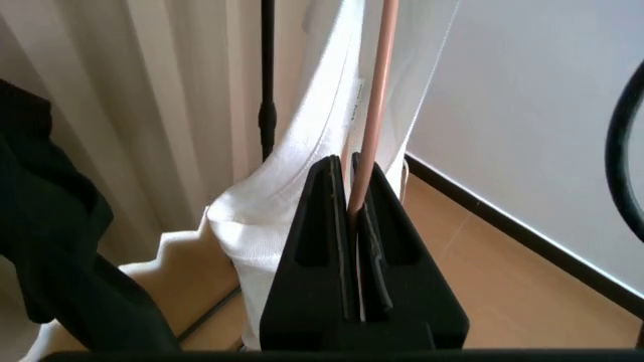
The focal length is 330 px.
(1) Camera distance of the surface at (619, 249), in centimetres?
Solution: 123.6 centimetres
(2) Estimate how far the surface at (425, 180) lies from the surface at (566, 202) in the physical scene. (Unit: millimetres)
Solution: 592 millimetres
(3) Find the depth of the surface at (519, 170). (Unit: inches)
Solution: 52.6 inches
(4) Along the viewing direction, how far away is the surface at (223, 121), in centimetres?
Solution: 109.6 centimetres
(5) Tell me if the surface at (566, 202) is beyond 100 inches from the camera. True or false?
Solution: false
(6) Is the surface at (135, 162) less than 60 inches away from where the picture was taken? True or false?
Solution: true
